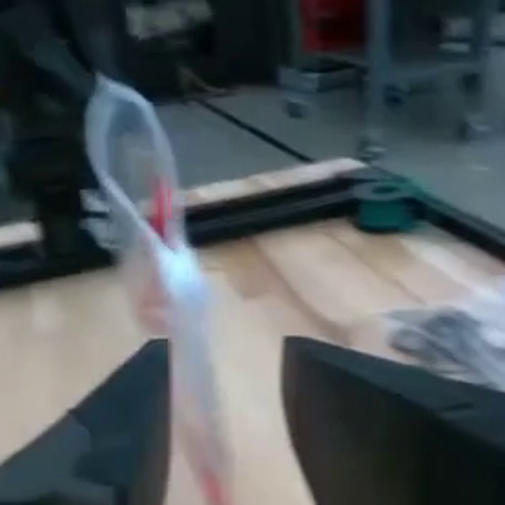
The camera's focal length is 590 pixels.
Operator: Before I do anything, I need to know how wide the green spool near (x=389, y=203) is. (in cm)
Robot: 5.8 cm
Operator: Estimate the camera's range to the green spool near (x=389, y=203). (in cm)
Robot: 58.5 cm
